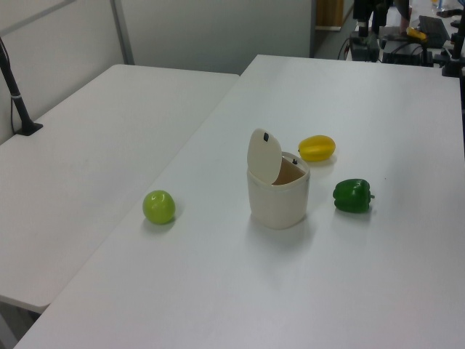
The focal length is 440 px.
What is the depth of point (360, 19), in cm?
100.4
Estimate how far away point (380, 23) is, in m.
1.095
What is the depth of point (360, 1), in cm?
98.5
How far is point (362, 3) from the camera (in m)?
0.982
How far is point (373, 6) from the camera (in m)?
1.003
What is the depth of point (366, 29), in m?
1.027
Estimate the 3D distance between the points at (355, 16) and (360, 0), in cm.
3.6
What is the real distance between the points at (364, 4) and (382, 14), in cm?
12.5
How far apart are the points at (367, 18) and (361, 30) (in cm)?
2.9
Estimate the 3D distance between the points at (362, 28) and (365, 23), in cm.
1.3
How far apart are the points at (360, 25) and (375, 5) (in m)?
0.052
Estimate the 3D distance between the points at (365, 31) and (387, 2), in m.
0.094
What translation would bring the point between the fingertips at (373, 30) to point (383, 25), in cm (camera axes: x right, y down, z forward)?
3.2, -2.0, 2.2
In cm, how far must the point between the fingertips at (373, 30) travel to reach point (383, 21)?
4.5
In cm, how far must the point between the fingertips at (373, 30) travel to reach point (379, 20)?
4.5
